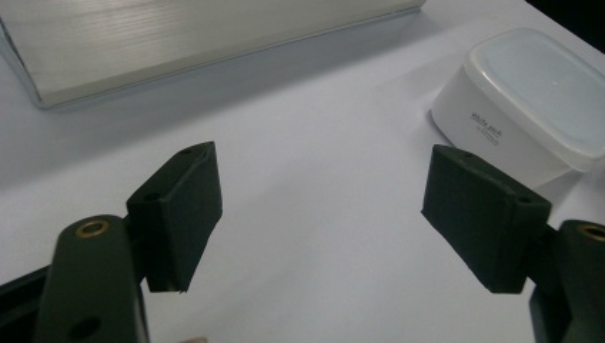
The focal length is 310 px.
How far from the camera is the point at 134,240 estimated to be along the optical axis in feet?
0.242

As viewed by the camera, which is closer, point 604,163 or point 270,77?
point 270,77

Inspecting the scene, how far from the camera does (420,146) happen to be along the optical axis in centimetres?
25.6

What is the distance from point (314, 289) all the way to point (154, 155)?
0.126 meters

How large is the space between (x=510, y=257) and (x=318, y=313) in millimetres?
113

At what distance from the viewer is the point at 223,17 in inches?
10.13

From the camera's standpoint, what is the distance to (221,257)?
170mm

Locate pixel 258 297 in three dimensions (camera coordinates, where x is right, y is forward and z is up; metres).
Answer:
(-0.023, 0.163, -0.067)

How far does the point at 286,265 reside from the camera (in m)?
0.176

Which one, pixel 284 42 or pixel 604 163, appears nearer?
pixel 284 42

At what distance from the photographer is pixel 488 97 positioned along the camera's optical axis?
0.736 feet

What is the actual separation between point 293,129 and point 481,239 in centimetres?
16.4

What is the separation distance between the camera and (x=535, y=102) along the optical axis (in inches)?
8.47

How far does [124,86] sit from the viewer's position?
0.684ft

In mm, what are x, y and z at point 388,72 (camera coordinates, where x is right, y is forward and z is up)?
(83, 299, 96)

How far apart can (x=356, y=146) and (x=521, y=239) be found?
0.543 feet

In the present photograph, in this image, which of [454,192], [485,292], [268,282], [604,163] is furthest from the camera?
[604,163]

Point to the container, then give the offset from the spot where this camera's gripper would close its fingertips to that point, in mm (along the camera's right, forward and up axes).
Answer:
[528,100], offset (148, 102, 51)
